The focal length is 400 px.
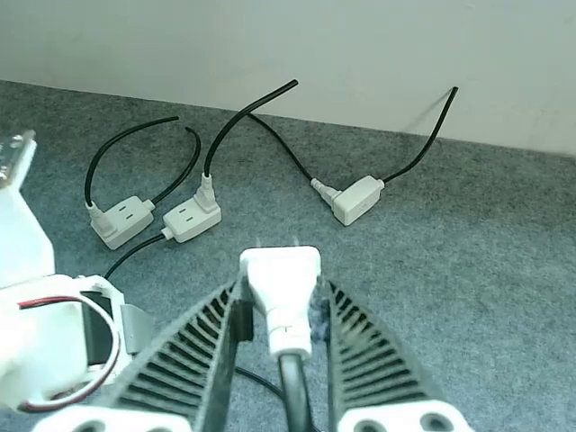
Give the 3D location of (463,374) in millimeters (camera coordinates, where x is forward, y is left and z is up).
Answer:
(338, -138, -132)

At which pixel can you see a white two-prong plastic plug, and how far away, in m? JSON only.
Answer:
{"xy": [281, 274], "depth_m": 0.125}

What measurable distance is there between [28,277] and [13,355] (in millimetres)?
36

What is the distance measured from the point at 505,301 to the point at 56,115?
50.9cm

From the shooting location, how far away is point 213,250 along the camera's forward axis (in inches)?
15.28

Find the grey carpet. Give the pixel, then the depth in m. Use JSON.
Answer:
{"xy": [477, 252], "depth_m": 0.393}

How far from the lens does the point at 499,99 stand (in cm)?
40.2

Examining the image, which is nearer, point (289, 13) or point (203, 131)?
point (289, 13)

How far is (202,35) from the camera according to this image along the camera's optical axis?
15.50 inches

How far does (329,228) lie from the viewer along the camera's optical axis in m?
0.403

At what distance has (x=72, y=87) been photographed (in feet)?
1.581

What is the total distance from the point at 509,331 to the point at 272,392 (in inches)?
8.35

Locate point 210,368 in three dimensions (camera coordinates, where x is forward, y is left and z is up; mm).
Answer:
(92, 20, -34)

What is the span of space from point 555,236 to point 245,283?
38.9 cm

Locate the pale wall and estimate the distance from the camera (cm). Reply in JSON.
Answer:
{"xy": [359, 44], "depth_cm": 37.5}

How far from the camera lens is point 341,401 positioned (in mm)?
82

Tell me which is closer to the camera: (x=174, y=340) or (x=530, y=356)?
(x=174, y=340)

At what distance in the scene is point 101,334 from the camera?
17.5 centimetres

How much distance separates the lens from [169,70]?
0.438 metres

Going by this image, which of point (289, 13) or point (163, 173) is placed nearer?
point (289, 13)
